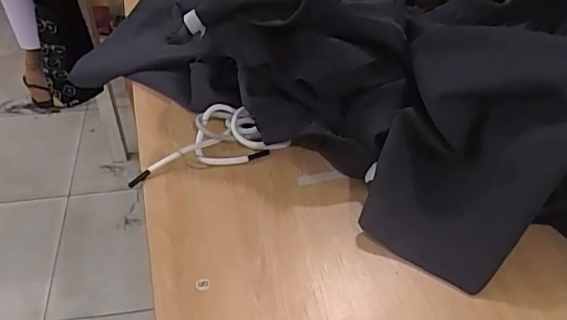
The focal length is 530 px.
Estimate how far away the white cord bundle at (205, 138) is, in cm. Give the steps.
Edge pixels: (132, 179), (290, 144)
Physical span ≈ 16.1 cm
Span in the image = √((290 - 132)² + (179 - 144)²) = 162 px
Distance = focal length × physical span / span in the image = 530 × 16.1 / 162 = 52.7 cm
